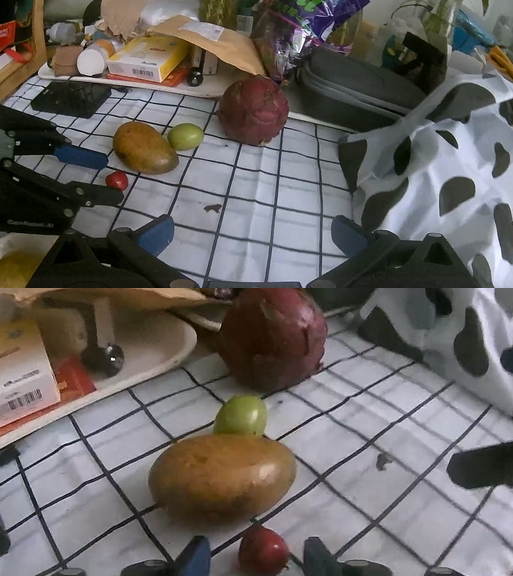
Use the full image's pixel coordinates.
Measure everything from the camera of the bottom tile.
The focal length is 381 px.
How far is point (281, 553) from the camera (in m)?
0.161
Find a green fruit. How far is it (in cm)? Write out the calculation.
Position in the image: (241, 416)
Edge pixels: (217, 413), (267, 415)
Apparent span = √((267 - 217)² + (415 - 413)²) = 50 px
True span ≈ 3.0 cm
Distance = focal length × true span / apparent span = 381 × 3.0 / 50 = 22.9 cm
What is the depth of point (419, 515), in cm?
19.1
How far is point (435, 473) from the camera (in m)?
0.214
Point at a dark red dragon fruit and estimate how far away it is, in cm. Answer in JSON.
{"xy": [273, 342], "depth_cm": 23.1}
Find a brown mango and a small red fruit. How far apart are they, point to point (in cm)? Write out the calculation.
Brown mango: at (222, 480), depth ≈ 16.5 cm
Small red fruit: at (262, 557), depth ≈ 15.9 cm
Difference across the image ≈ 3.7 cm
Depth difference = 16.5 - 15.9 = 0.6 cm
Total distance = √(difference across the image² + depth difference²) = √(3.7² + 0.6²) = 3.7 cm
